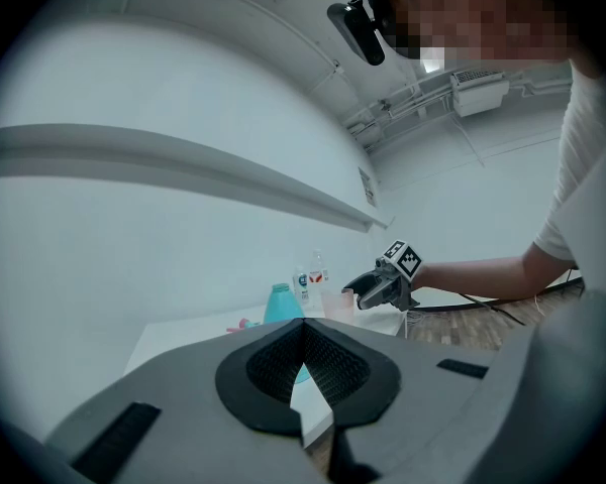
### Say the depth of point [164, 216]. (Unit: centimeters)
Roughly 51.1 cm.

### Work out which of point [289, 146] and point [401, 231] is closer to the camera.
Point [289, 146].

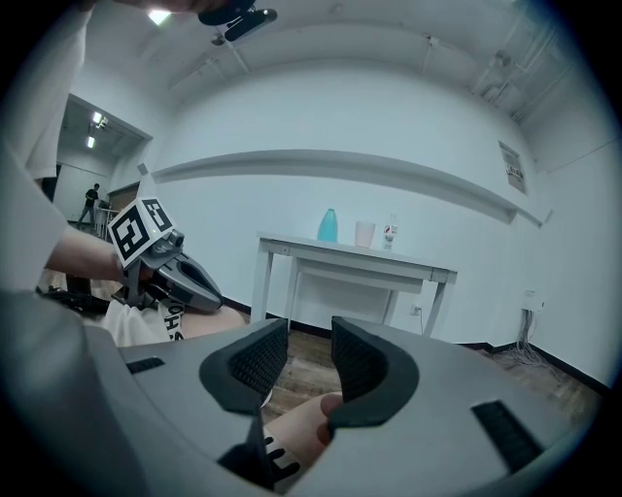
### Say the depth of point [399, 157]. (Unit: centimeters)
Roughly 89.6 cm.

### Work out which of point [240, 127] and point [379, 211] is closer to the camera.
Point [379, 211].

